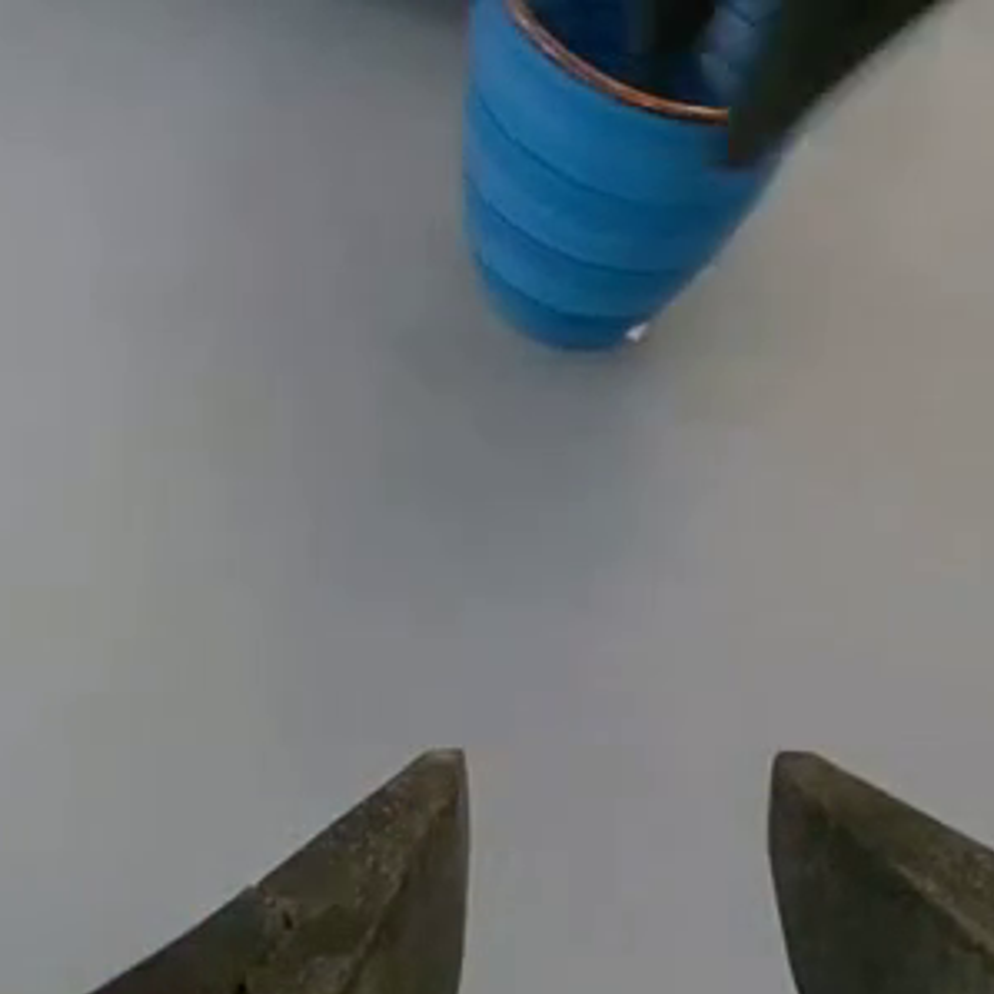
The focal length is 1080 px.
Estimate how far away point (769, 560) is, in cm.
31.0
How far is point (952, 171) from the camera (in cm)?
39.5
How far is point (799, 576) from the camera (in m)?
0.310
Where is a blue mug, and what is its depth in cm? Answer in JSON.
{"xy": [606, 201], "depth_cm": 25.7}
